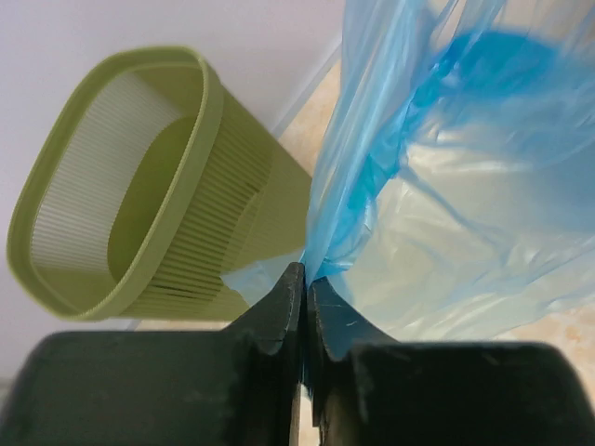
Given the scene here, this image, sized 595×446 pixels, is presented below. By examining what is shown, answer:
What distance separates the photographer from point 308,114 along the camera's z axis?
2.041 feet

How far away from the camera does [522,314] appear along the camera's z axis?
37.4 cm

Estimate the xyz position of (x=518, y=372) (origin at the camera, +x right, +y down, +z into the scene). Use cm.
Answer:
(1.9, 1.3, 3.2)

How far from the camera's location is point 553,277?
36.7 centimetres

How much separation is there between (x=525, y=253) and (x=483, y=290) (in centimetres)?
5.7

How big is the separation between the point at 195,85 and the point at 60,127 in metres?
0.167

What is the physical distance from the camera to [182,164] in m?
0.252

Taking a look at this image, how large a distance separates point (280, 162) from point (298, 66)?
1.133 ft

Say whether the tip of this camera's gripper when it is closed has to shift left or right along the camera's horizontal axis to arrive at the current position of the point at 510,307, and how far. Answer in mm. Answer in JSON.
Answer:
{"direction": "right", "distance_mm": 219}

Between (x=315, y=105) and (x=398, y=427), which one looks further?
(x=315, y=105)

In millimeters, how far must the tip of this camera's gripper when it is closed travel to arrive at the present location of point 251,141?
200

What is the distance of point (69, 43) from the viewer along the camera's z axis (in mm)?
421

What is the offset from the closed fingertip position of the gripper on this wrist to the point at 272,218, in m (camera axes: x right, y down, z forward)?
(-0.030, -0.024, 0.211)

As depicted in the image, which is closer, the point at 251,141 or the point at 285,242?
the point at 251,141

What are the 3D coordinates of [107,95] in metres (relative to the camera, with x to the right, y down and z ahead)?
(-0.221, -0.146, 0.408)

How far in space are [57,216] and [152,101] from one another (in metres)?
0.169

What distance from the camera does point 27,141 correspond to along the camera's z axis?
1.472 ft

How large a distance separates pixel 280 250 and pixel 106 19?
1.144ft

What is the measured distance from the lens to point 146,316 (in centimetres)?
30.0

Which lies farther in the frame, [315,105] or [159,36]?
[315,105]

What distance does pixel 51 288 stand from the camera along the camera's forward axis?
33.3cm

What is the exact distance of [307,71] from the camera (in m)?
0.650

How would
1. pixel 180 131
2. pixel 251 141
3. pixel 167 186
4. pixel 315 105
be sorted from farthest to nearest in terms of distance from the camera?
pixel 315 105, pixel 167 186, pixel 180 131, pixel 251 141

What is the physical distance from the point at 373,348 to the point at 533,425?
0.014 meters

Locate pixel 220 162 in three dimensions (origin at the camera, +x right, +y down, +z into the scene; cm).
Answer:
(-6.4, -4.8, 28.6)

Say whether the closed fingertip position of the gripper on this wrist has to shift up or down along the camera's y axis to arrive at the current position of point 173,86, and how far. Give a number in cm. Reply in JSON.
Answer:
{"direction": "up", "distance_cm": 16.6}

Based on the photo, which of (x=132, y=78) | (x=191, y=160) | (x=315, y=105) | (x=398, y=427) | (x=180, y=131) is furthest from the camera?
(x=315, y=105)
